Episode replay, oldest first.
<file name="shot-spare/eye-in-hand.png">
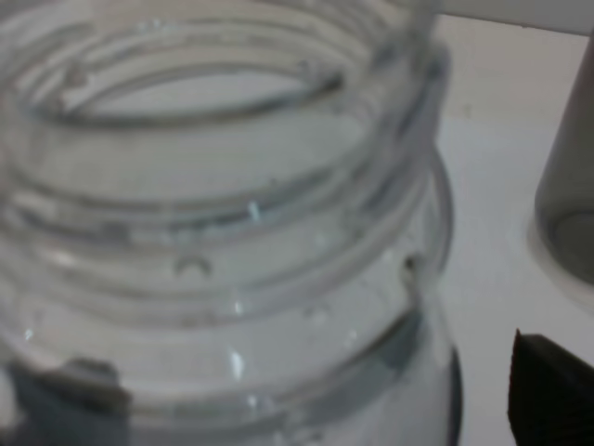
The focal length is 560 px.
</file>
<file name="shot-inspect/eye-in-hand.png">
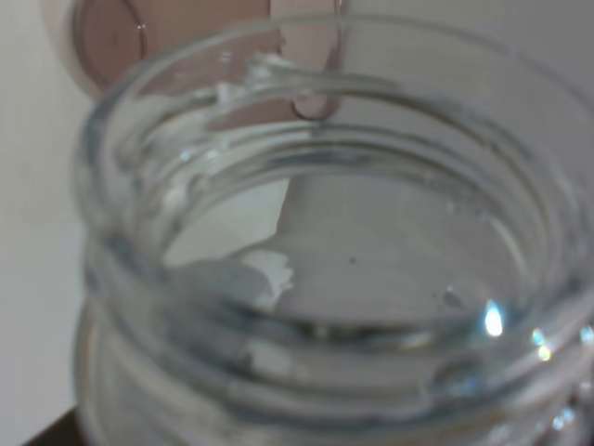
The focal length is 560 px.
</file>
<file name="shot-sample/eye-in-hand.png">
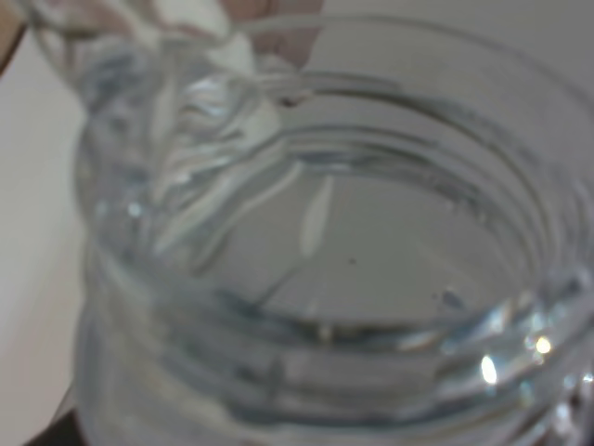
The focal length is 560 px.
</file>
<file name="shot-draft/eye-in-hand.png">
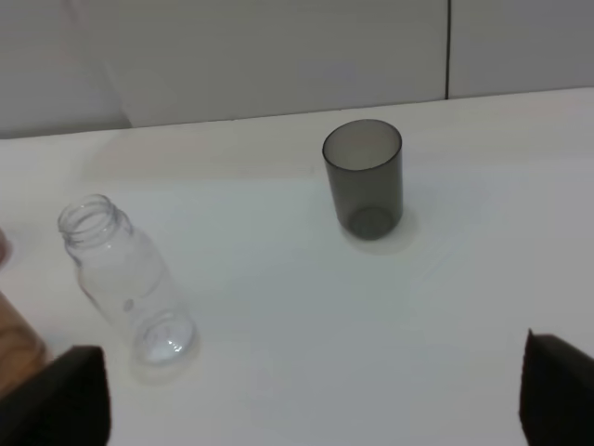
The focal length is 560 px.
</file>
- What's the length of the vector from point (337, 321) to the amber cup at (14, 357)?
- 10.8 inches
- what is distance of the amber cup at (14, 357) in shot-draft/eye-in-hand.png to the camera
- 18.7 inches
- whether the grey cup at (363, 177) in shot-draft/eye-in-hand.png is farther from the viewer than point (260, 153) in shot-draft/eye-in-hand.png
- nope
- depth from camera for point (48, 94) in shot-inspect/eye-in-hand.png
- 10.1 inches
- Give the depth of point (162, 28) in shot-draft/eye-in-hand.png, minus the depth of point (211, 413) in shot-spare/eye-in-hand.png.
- 18.0 inches
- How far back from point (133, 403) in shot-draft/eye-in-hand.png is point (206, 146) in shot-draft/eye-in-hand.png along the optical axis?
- 9.0 inches
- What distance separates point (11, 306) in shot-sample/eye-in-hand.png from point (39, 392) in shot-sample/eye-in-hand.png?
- 2.7 inches
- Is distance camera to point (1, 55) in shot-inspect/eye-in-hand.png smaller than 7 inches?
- nope
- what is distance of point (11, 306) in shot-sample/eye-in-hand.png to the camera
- 14.0 inches
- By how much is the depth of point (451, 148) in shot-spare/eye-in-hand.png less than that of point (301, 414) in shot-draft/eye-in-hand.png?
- 5.1 inches
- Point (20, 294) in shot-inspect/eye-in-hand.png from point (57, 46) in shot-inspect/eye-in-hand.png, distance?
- 4.4 inches
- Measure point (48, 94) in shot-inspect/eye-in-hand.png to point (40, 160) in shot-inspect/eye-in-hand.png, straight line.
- 1.2 inches
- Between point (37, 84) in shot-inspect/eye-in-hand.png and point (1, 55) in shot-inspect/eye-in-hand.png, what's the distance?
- 0.8 inches
